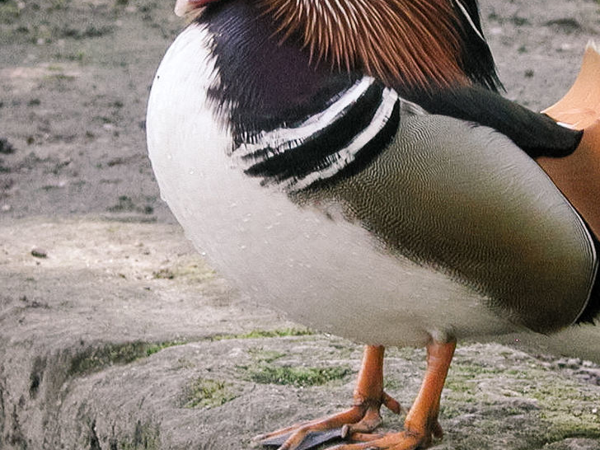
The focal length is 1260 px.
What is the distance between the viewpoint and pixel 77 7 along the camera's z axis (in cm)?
607

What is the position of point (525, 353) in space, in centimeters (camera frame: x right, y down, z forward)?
(48, 27, 266)

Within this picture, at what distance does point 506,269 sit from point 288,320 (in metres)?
0.98

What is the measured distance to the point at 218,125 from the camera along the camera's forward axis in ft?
5.47

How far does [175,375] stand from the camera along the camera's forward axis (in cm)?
224

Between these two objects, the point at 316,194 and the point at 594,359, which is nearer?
the point at 316,194

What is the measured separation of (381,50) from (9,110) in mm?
3295

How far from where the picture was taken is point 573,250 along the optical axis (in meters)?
1.77

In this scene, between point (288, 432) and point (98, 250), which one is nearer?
point (288, 432)

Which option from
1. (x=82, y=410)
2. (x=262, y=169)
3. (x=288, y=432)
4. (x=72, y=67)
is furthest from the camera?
(x=72, y=67)

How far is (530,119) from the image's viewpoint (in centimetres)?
177

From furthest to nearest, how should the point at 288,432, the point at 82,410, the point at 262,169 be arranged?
the point at 82,410 > the point at 288,432 > the point at 262,169

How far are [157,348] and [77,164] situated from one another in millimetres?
1972

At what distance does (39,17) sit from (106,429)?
399 centimetres

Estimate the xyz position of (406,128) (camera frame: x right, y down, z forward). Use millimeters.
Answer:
(142, -129, 1674)

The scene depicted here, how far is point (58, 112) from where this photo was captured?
4.74 metres

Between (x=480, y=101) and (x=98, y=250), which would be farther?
(x=98, y=250)

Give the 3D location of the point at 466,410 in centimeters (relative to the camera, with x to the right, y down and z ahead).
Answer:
(28, 31, 213)

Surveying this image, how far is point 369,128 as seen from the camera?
65.1 inches

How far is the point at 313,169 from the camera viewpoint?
1645 mm

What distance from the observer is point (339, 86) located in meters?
1.66

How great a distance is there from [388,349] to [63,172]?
1921 millimetres

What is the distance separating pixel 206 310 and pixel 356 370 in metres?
0.49
